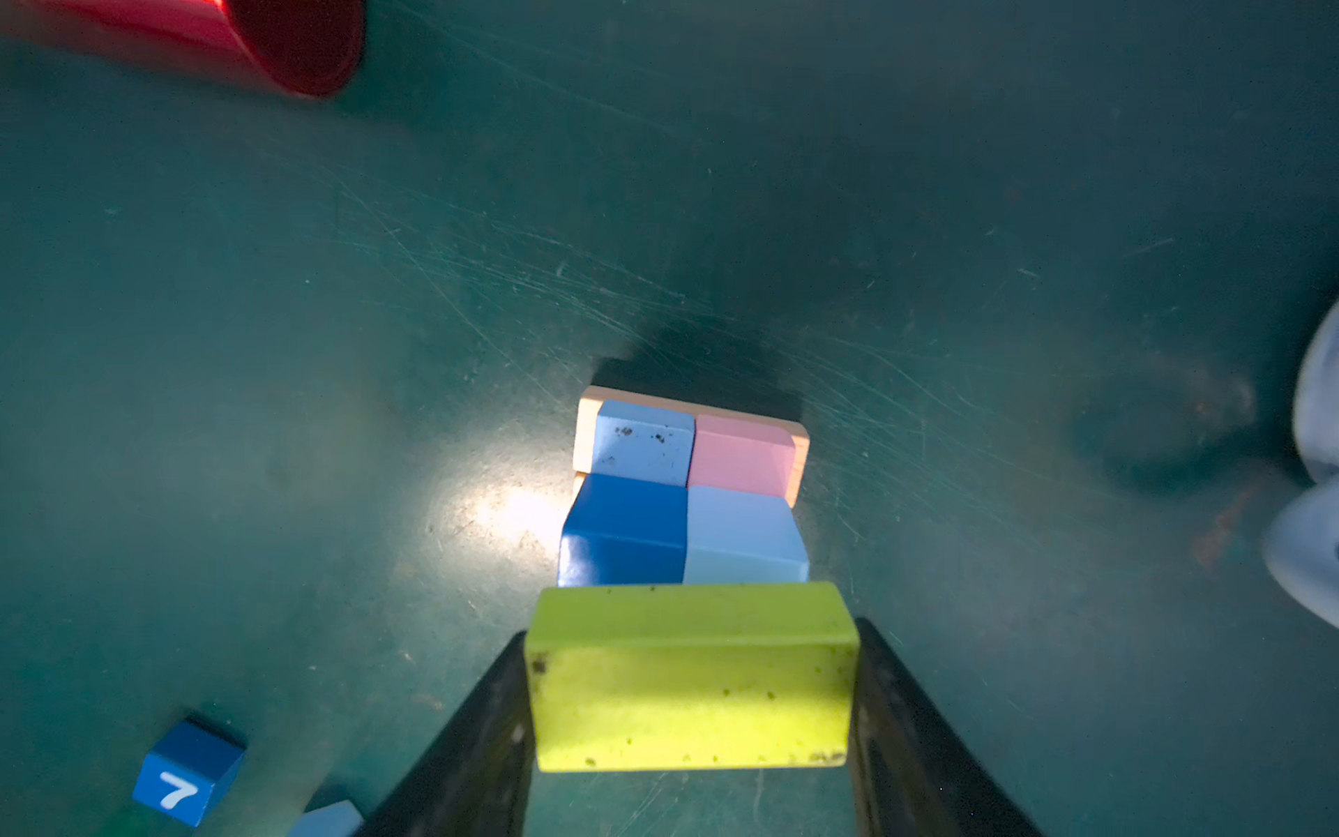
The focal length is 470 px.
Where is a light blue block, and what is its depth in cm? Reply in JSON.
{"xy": [746, 545], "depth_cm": 11.6}
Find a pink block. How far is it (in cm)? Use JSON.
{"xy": [741, 451], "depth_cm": 13.6}
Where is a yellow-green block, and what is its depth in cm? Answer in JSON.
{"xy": [676, 678], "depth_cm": 8.3}
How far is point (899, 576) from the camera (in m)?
0.177
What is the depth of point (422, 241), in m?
0.153
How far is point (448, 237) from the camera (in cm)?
15.3
